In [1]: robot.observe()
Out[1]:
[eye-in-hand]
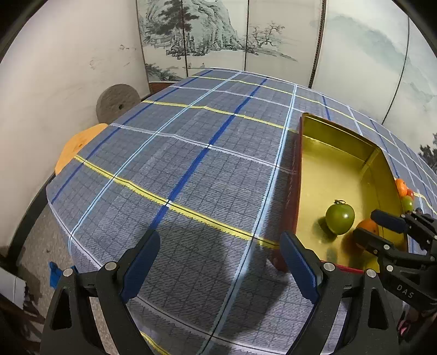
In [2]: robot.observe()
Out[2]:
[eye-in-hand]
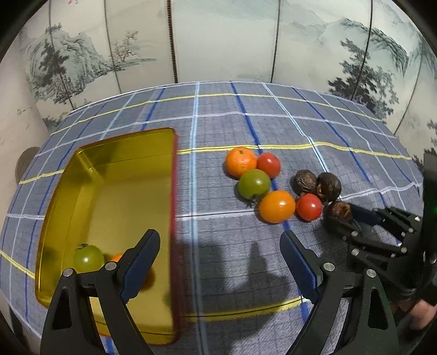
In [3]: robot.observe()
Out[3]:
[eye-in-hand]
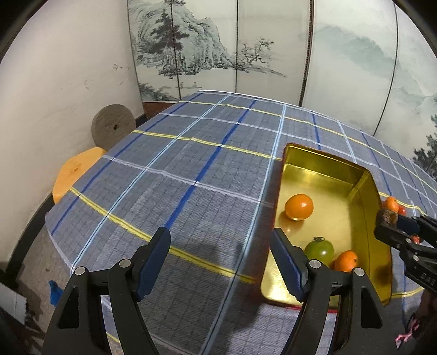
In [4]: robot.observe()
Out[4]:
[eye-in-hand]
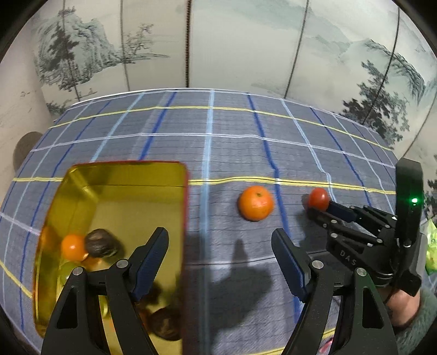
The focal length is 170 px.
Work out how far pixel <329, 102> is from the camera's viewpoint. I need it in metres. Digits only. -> 0.656
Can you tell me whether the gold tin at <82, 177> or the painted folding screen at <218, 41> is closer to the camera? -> gold tin
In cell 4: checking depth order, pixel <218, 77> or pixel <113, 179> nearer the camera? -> pixel <113, 179>
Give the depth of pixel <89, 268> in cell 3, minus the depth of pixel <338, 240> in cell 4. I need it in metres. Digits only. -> 0.035
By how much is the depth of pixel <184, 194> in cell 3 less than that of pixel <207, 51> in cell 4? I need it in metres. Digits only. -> 0.325
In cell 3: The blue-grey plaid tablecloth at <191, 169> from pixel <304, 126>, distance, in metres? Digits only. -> 0.333
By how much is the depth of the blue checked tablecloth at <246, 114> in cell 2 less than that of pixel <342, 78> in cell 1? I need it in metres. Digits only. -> 0.232
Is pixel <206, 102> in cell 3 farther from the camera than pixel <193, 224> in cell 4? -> yep
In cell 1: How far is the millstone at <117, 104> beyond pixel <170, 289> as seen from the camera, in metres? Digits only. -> 1.026
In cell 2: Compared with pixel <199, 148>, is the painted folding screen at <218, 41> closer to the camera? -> nope
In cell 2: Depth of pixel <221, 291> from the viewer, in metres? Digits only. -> 0.134
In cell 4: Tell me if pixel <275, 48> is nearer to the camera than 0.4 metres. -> nope
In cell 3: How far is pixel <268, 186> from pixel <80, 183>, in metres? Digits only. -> 0.367
